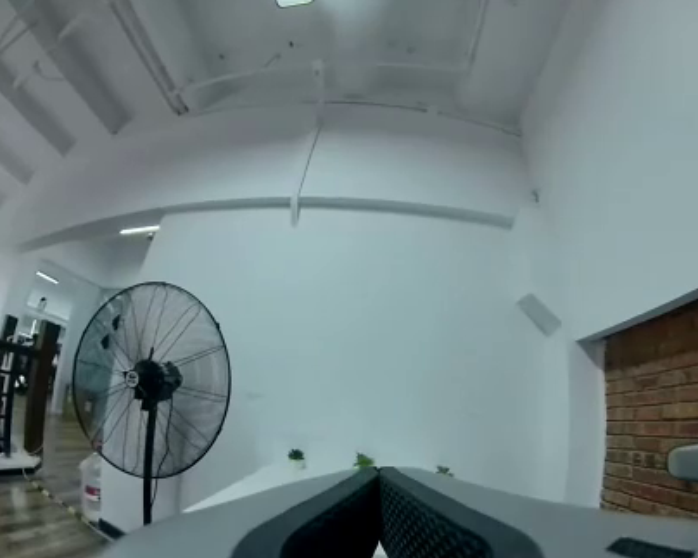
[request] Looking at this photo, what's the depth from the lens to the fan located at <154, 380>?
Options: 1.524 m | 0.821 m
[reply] 0.821 m
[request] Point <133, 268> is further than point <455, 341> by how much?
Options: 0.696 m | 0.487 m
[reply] 0.487 m
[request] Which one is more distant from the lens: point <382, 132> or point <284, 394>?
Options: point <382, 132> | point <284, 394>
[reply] point <382, 132>
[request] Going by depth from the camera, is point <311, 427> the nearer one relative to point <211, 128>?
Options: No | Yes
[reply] Yes
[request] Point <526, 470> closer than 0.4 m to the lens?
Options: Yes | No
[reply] No
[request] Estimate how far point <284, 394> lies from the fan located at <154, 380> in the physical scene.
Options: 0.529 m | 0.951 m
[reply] 0.529 m
